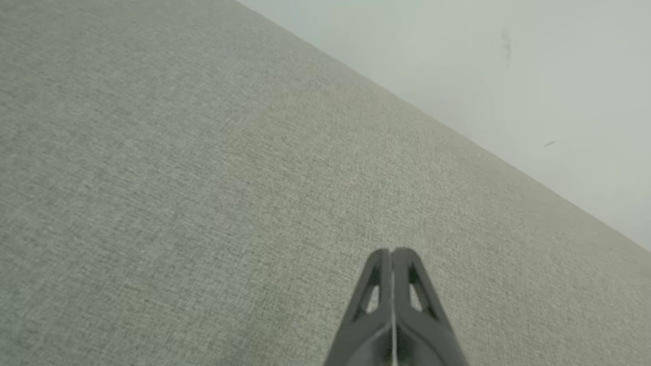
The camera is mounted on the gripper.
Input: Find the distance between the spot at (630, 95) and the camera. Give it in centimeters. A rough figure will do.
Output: 54
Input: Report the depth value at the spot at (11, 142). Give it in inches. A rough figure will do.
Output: 7
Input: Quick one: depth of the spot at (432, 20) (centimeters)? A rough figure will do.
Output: 55
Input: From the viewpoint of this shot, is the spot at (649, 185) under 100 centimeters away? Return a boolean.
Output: true
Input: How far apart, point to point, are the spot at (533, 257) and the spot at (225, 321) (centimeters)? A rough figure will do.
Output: 22
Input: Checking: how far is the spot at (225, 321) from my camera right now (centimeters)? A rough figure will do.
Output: 16
